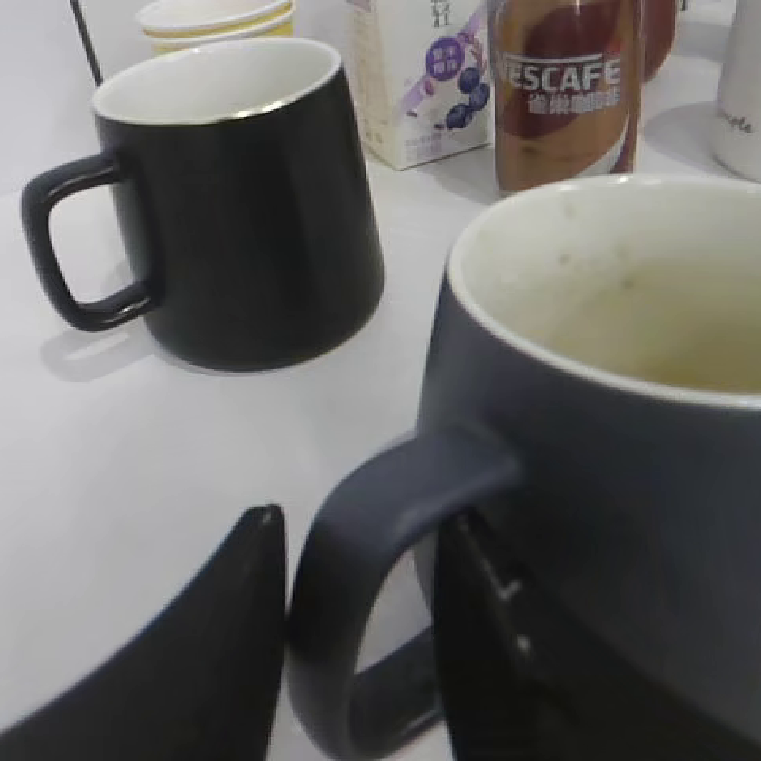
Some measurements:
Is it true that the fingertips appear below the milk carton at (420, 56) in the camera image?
yes

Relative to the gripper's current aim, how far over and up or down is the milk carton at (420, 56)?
right by 0.032 m, up by 0.071 m

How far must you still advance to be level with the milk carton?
0.283 m

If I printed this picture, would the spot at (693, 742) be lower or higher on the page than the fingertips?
lower

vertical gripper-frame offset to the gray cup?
up by 0.032 m

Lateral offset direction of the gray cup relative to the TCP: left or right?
right

